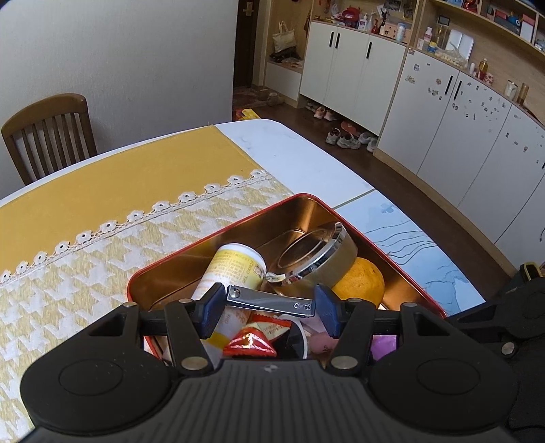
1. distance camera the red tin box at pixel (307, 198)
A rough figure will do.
0.23 meters
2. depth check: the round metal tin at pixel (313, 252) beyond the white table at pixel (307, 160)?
no
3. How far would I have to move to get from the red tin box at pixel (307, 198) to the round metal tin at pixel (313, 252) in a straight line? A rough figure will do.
0.07 meters
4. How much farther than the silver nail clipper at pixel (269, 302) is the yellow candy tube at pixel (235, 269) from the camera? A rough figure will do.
0.04 meters
